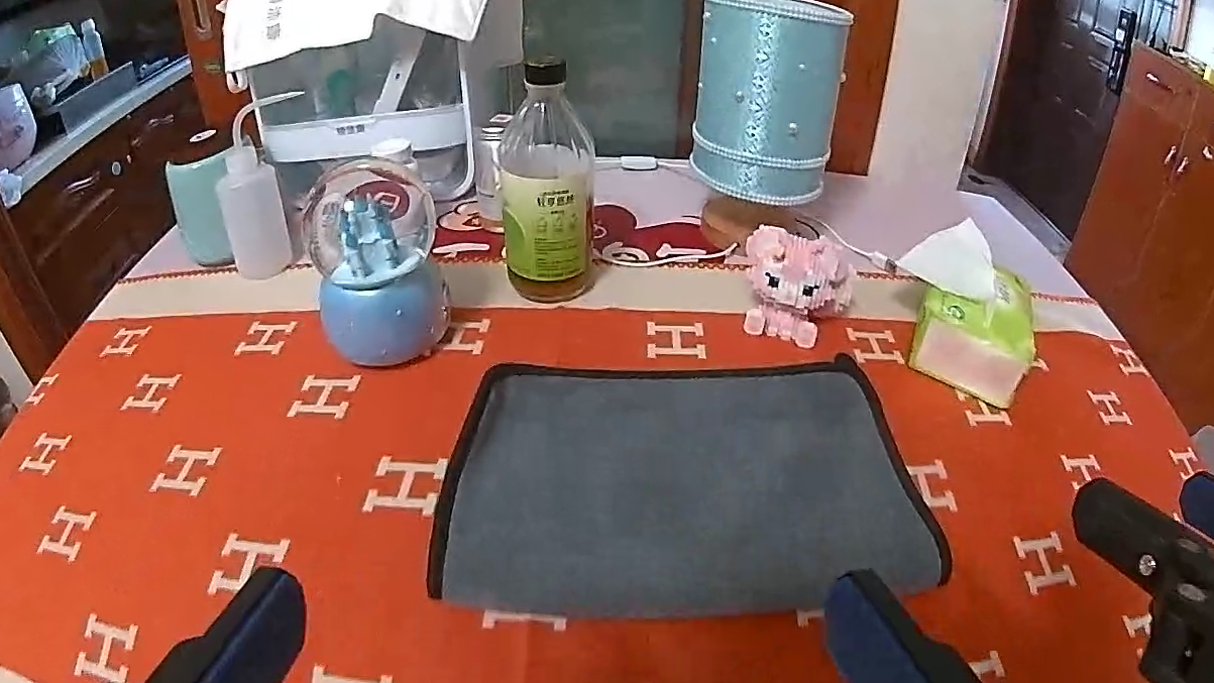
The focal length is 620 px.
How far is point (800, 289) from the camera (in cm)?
44.8
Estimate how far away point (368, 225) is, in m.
0.410
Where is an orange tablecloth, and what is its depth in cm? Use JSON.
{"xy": [159, 523], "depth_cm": 35.7}
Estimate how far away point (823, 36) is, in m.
0.411
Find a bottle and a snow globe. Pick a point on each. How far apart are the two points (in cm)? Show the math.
Bottle: pixel (548, 190), depth ≈ 43.9 cm
Snow globe: pixel (381, 275), depth ≈ 42.4 cm
Difference across the image ≈ 13.5 cm
Depth difference = 43.9 − 42.4 = 1.5 cm
Straight-line distance = √(difference across the image² + depth difference²) = √(13.5² + 1.5²) = 13.6 cm
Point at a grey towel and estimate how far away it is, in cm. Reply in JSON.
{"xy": [684, 492], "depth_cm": 36.3}
